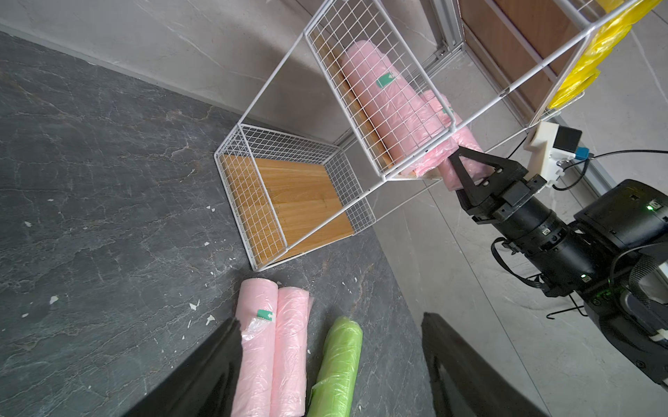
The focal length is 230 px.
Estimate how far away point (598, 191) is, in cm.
45.0
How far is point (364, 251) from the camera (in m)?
0.61
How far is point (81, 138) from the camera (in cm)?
27.0
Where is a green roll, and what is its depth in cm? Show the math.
Pixel: (332, 390)
Endpoints: (321, 365), (357, 372)
Apparent size = √((357 - 321)² + (372 - 365)²) = 37 px
Actual size ≈ 5.1 cm
Depth = focal length · actual size / apparent size = 230 · 5.1 / 37 = 31.7 cm
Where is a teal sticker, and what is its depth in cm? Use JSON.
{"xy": [386, 79], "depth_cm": 24.1}
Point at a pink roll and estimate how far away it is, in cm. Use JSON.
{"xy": [258, 293], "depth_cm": 29.1}
